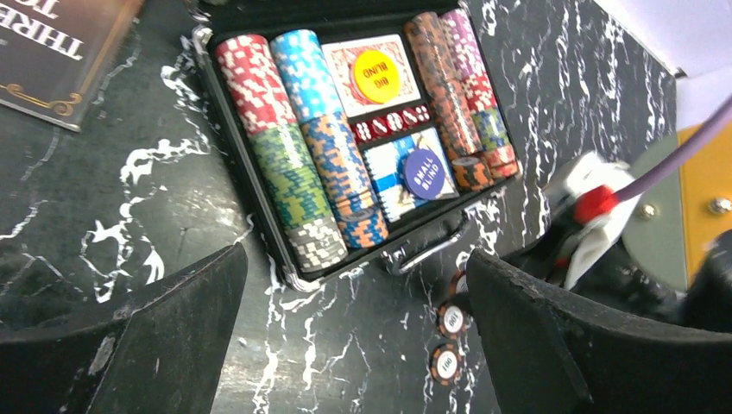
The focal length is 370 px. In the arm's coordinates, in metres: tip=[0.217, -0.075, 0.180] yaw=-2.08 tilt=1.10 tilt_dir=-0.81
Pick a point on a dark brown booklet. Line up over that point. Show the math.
Dark brown booklet: pixel (60, 60)
Going straight down, the gripper lands at: (246, 257)
Gap right in the image ≈ -0.128 m
Gap up in the image ≈ 0.126 m
Image right, in the arm's axes = (cos(yaw), sin(yaw)) = (cos(-2.08), sin(-2.08)) = (-0.487, -0.873)
Image up, in the arm's axes = (-sin(yaw), cos(yaw)) = (0.873, -0.487)
Move = gap right × image right + gap up × image up = -0.128 × (-0.487, -0.873) + 0.126 × (0.873, -0.487) = (0.172, 0.050) m
Target = tip + move = (0.217, -0.075) + (0.172, 0.050) = (0.389, -0.025) m
Length of the move = √(0.172² + 0.050²) = 0.179 m
Lined up to begin with (within 0.02 m)? 0.179 ≥ 0.02, so no
